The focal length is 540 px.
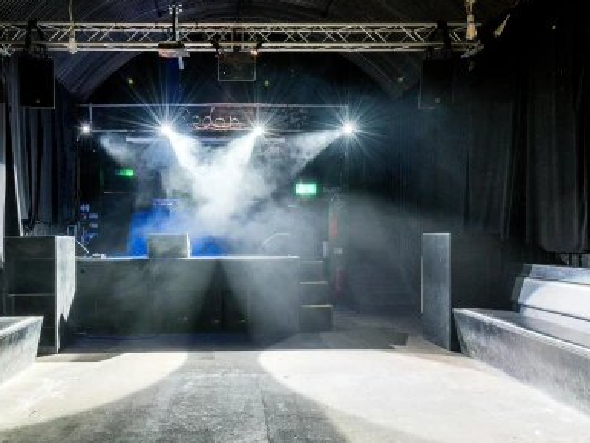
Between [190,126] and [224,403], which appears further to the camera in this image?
[190,126]

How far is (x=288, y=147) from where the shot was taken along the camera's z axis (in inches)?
562

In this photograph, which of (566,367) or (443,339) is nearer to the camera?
(566,367)

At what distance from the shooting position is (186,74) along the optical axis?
43.3 ft

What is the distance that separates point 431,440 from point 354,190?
36.0 feet

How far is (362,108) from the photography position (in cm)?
1391

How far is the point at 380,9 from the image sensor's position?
32.0ft

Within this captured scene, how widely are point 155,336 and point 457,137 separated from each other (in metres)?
5.58

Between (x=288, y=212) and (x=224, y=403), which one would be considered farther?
(x=288, y=212)

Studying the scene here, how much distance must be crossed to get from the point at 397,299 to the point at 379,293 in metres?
0.38

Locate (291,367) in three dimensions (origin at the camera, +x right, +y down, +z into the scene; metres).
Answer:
(-0.06, 1.49, 5.54)

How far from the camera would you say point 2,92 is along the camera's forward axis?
21.6 feet

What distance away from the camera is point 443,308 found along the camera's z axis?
6.82 meters

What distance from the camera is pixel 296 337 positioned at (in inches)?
284

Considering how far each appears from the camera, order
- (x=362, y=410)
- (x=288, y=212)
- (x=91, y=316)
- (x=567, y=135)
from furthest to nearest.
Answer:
(x=288, y=212) → (x=91, y=316) → (x=567, y=135) → (x=362, y=410)

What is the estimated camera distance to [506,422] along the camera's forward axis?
407 cm

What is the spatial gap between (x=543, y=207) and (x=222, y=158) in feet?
30.6

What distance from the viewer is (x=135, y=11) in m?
9.83

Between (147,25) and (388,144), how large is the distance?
7.68 m

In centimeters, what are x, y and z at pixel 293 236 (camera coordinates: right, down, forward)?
(-11, 40, 1401)

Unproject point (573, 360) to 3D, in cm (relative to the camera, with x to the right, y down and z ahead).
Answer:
(207, 105, 438)

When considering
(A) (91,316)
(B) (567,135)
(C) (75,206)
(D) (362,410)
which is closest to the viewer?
(D) (362,410)

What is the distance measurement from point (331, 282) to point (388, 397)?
25.2 ft
